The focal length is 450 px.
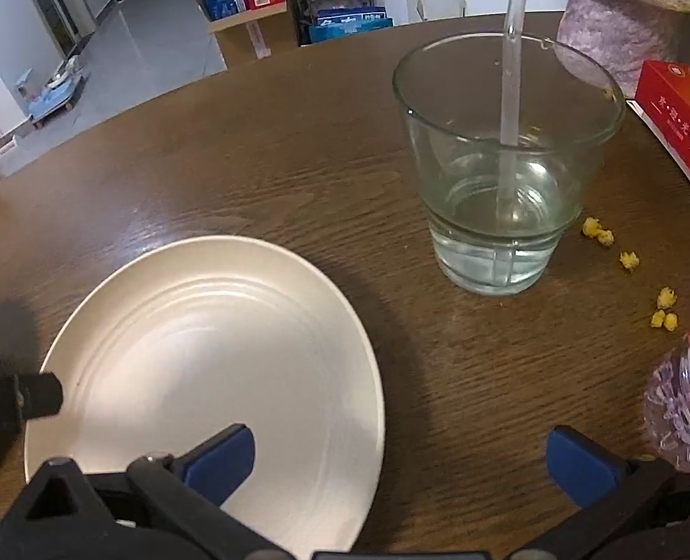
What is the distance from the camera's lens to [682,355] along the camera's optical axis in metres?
0.138

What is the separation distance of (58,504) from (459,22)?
0.479 m

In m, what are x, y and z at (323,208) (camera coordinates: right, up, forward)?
(-0.014, 0.044, 0.277)

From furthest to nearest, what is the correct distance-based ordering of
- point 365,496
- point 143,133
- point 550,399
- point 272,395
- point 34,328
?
point 143,133 > point 34,328 > point 272,395 > point 550,399 > point 365,496

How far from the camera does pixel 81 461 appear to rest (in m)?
0.207

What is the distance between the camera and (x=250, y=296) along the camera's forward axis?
0.235m

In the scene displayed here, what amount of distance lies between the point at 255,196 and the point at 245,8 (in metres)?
1.567

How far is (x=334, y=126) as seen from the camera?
32.2 centimetres

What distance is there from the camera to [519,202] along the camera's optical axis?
154 millimetres

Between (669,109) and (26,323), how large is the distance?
18.59 inches

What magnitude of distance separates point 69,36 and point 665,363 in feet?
14.327

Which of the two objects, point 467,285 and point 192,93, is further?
point 192,93

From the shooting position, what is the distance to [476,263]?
0.657ft

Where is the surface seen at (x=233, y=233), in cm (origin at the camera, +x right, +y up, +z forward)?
(-7.1, 3.0, 28.1)

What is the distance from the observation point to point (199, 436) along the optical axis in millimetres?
207

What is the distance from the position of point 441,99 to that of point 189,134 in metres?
0.254

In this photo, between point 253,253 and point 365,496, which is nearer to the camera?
point 365,496

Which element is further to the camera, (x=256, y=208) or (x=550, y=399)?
(x=256, y=208)

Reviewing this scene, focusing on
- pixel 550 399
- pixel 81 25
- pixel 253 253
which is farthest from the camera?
pixel 81 25

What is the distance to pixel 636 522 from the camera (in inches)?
2.30

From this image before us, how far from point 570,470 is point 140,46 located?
10.898 ft

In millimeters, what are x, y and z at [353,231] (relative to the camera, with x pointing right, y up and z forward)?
(5, 28, 263)

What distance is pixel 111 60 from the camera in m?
2.576
